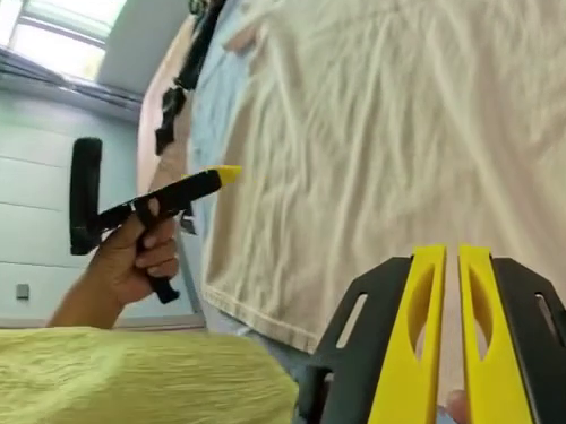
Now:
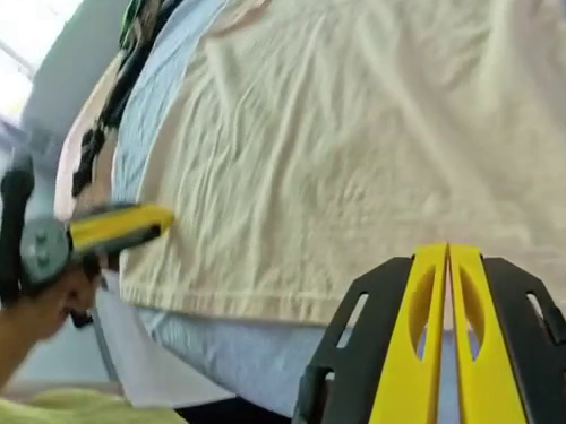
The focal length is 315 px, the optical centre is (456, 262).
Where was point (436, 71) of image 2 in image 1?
[522, 125]
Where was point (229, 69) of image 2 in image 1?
[292, 76]
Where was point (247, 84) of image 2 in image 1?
[311, 101]
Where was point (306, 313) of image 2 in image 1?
hidden
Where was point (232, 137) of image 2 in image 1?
[301, 166]
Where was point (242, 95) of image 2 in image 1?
[307, 115]
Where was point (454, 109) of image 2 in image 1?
[540, 184]
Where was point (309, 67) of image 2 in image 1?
[375, 92]
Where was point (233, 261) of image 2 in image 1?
[310, 305]
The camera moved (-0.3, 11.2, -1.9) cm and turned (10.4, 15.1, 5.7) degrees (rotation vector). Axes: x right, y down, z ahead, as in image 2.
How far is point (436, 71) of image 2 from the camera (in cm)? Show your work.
Same point in image 1: (522, 125)
Lens distortion: too large to triangulate
Depth by eye: about 25.9 cm
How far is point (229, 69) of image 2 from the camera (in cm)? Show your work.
Same point in image 1: (292, 76)
Lens distortion: too large to triangulate
Depth by eye: about 32.6 cm
